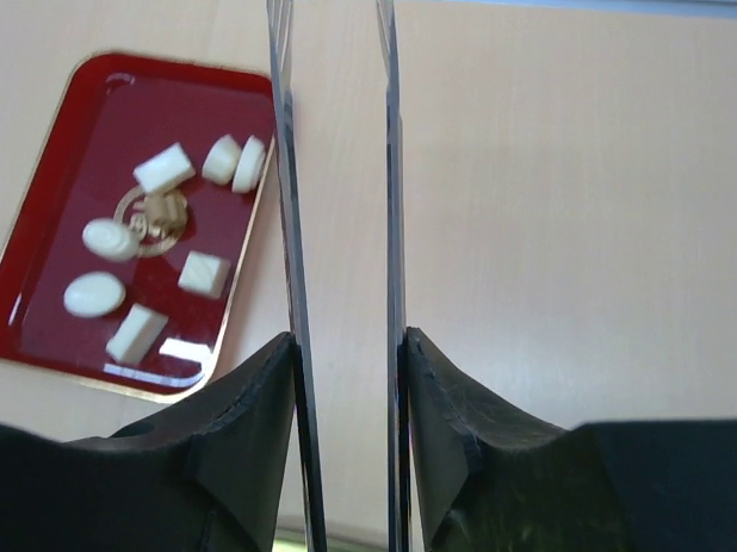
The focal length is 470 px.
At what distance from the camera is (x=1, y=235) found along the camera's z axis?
0.337 m

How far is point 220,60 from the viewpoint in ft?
1.198

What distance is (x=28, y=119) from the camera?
14.14 inches

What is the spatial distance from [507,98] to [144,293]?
294 mm

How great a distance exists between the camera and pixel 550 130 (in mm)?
339

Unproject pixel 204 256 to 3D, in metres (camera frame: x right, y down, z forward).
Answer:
(-0.108, -0.013, 0.310)

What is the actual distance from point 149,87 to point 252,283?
0.586ft

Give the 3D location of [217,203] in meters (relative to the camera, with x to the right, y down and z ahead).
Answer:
(-0.107, -0.051, 0.333)

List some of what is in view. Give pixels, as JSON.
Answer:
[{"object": "tweezers", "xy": [288, 171]}]

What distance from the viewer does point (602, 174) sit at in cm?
32.9

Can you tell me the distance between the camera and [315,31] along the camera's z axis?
367mm

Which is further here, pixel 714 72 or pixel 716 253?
pixel 714 72

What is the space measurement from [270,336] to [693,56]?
0.370 meters

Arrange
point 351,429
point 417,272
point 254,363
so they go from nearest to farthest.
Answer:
point 254,363 < point 351,429 < point 417,272

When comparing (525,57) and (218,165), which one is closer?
(218,165)

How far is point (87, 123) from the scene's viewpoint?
0.353 metres

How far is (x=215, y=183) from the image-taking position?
337mm

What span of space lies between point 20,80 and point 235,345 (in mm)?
279
